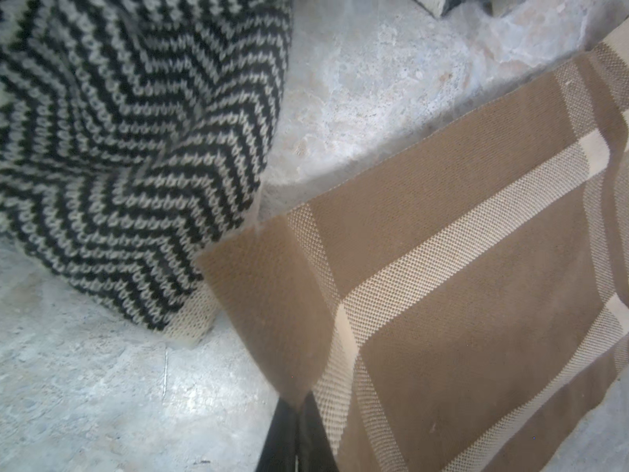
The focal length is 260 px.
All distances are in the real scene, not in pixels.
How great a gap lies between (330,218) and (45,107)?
125 millimetres

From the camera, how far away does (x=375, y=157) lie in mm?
167

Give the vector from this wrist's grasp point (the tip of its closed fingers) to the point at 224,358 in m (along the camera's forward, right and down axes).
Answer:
(0.044, -0.043, 0.008)

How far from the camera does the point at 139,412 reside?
0.122 metres

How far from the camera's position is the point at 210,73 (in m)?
0.110

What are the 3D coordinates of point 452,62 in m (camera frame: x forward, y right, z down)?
(0.187, 0.092, -0.109)

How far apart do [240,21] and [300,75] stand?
0.150 ft

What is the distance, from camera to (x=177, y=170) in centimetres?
10.1

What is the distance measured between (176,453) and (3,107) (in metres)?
0.158

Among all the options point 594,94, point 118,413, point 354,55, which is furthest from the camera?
point 594,94

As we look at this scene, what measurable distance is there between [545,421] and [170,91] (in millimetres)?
349

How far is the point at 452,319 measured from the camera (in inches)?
7.29

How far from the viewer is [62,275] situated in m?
0.095

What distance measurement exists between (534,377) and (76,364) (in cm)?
31.3

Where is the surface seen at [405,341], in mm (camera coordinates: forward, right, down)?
(171, 58, 63)

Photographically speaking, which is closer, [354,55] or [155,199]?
[155,199]

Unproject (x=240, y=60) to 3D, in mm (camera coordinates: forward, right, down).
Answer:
(110, -31, -68)

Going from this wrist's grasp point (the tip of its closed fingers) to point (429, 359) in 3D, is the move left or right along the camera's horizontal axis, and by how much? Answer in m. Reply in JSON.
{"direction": "right", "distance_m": 0.082}

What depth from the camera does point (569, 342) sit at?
0.237 metres

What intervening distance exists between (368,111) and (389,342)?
134mm

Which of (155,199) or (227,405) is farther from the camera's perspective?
(227,405)

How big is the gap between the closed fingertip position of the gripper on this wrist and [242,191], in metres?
0.079

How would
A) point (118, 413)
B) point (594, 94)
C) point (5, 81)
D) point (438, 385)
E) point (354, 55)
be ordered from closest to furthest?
point (5, 81) → point (118, 413) → point (354, 55) → point (438, 385) → point (594, 94)

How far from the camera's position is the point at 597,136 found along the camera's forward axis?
0.235 meters

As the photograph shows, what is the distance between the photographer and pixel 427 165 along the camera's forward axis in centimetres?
17.2

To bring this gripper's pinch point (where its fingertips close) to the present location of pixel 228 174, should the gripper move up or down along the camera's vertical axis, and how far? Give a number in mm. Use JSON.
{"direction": "up", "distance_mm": 77}

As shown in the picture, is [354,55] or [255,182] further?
[354,55]
